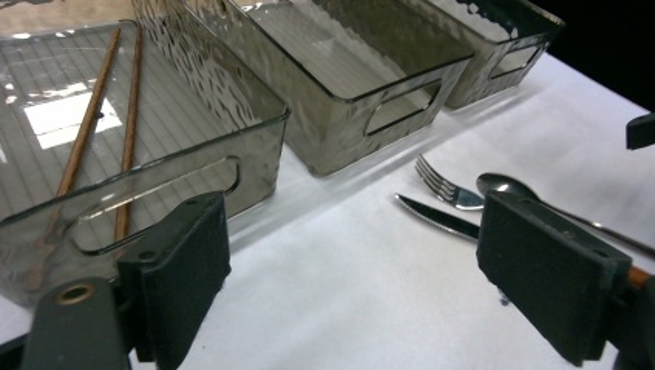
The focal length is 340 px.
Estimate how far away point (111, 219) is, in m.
0.202
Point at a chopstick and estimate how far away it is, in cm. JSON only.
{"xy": [121, 227], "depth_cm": 19.6}
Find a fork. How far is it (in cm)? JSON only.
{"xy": [453, 195], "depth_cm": 27.3}
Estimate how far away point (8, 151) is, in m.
0.216
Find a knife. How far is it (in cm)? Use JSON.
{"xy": [451, 224], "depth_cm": 25.1}
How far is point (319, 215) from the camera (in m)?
0.238
